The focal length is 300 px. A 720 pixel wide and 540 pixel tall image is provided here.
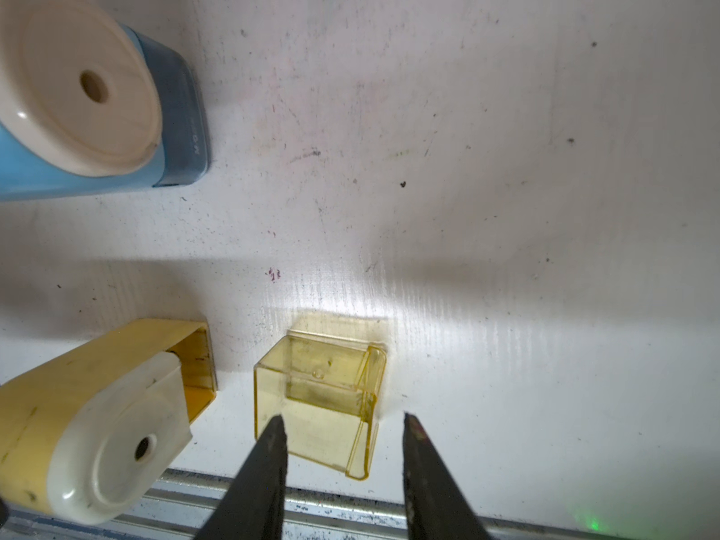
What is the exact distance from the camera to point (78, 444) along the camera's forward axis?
0.099 meters

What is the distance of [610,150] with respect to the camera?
0.407ft

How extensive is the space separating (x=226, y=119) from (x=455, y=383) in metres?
0.165

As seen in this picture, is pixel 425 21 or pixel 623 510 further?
pixel 623 510

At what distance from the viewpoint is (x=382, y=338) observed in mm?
156

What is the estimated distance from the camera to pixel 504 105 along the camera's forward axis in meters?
0.124

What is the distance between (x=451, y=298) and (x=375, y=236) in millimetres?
45

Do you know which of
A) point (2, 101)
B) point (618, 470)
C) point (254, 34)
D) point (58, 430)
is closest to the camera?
point (2, 101)

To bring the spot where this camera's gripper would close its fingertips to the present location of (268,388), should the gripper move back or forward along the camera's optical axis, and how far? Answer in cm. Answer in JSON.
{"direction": "forward", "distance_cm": 5.4}

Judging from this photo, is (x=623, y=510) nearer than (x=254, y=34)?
No

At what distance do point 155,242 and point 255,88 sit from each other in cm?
9.5

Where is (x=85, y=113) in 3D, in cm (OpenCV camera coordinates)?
(-8.1, -4.3, 8.3)

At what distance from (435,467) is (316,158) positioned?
118 millimetres

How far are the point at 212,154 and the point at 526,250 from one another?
0.152m

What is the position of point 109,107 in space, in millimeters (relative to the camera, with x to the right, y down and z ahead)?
(-80, -48, 90)

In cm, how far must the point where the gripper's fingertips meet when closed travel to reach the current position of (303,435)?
6.8

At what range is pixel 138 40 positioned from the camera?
105mm

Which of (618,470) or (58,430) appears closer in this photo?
(58,430)

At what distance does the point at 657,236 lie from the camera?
0.129m

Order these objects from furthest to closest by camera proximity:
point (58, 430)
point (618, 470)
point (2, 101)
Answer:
point (618, 470) → point (58, 430) → point (2, 101)

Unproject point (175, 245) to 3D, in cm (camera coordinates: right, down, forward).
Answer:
(-10.1, -1.2, 15.8)

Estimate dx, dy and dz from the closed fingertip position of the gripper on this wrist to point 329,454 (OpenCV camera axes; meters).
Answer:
(-0.009, 0.034, 0.051)

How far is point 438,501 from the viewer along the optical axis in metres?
0.067

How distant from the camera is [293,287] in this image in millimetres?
156

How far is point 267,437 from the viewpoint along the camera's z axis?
0.271 feet

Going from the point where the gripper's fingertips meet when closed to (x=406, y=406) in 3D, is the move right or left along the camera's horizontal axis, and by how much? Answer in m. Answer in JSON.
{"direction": "right", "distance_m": 0.030}

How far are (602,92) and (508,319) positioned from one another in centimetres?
9.1
